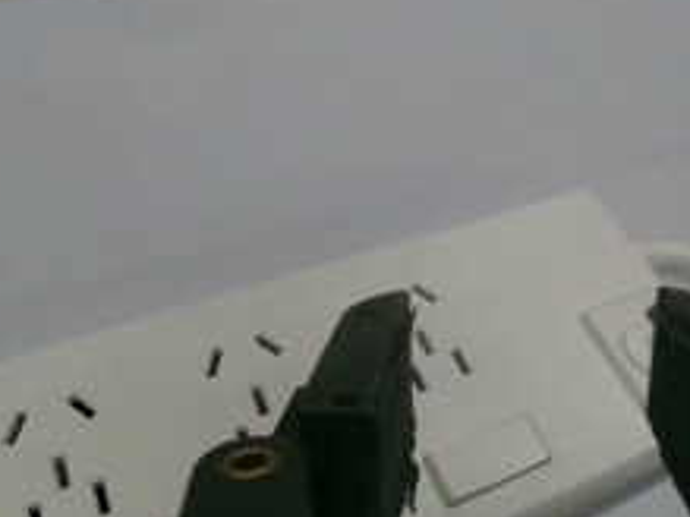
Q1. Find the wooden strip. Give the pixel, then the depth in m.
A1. not in view

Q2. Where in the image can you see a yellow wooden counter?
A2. yellow wooden counter not found

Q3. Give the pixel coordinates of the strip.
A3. (190,401)

